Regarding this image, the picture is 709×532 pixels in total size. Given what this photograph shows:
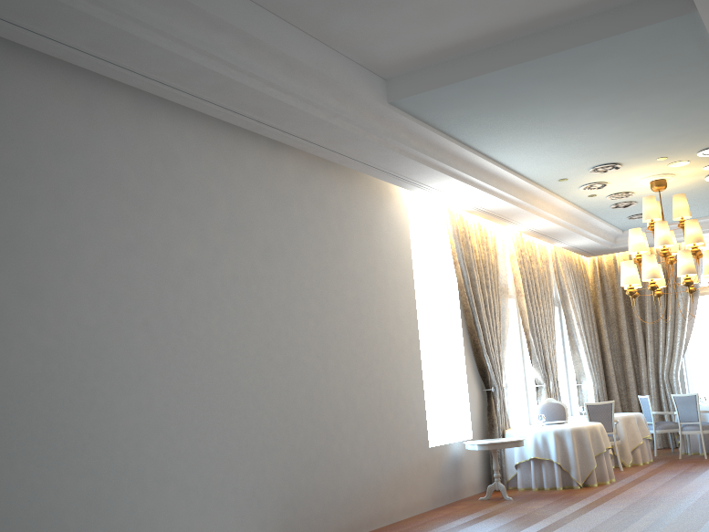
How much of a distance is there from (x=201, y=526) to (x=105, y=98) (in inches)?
142

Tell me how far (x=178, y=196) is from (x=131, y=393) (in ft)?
5.91

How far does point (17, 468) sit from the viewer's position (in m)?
5.35

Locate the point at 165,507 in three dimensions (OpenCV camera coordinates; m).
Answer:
(-1.50, 1.92, 6.39)

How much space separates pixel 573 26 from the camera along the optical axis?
7119 millimetres

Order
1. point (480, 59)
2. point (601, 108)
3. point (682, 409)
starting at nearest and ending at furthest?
point (480, 59)
point (601, 108)
point (682, 409)

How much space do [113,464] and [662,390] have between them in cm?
1292

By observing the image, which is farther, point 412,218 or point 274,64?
point 412,218

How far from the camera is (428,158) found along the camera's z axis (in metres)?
9.33

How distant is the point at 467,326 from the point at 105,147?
22.2 feet

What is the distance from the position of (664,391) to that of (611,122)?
28.5 ft

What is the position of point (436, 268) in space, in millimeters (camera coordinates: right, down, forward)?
(1224, 42, 12055)

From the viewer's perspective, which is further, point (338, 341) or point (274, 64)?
point (338, 341)

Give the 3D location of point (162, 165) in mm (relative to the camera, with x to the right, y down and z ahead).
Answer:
(-1646, -861, 6987)

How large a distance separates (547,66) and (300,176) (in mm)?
2825

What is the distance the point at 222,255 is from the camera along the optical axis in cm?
746

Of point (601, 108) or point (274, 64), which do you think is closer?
point (274, 64)

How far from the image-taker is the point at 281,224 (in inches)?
328

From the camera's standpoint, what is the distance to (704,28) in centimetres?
692

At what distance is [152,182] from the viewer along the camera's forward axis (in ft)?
22.5

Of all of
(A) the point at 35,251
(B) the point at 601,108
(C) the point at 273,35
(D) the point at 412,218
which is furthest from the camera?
(D) the point at 412,218

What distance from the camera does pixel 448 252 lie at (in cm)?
1197

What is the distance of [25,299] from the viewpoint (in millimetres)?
5612
